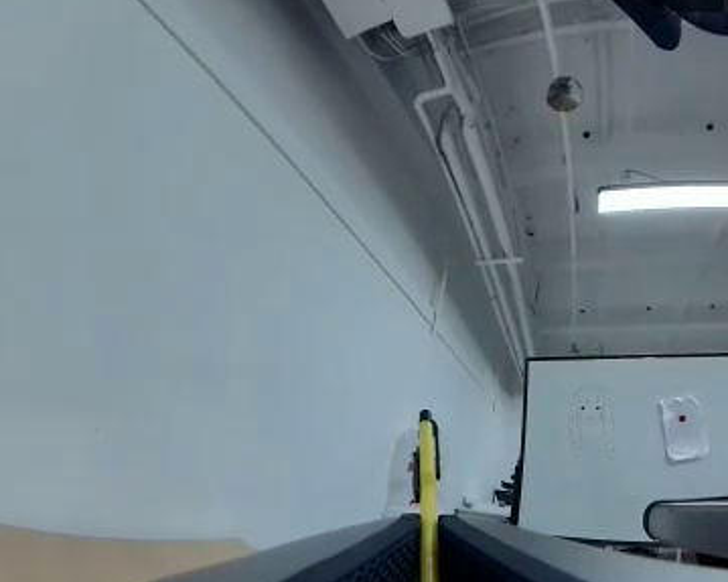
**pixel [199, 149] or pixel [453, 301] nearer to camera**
pixel [199, 149]

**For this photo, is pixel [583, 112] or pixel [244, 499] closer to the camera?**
pixel [244, 499]

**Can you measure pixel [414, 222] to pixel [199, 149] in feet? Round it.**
5

